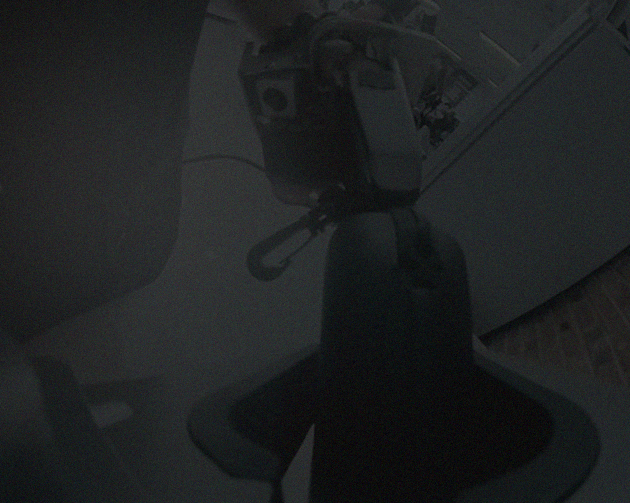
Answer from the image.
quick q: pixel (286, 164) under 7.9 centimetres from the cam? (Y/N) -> N
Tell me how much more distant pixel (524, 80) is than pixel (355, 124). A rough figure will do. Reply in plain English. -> Depth-wise, pixel (524, 80) exceeds pixel (355, 124) by 23 centimetres.
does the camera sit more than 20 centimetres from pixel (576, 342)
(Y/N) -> Y
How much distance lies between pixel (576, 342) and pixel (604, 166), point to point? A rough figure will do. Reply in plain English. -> Going straight from pixel (576, 342) to pixel (604, 166) covers 45 centimetres.
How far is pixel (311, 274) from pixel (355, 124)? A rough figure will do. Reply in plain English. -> The distance from pixel (311, 274) to pixel (355, 124) is 30 centimetres.
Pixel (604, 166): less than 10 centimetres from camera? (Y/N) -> N
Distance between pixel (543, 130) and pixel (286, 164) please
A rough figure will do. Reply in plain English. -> Pixel (286, 164) lies at a distance from pixel (543, 130) of about 62 centimetres.
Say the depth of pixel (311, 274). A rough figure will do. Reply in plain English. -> Pixel (311, 274) appears at a camera distance of 38 centimetres.
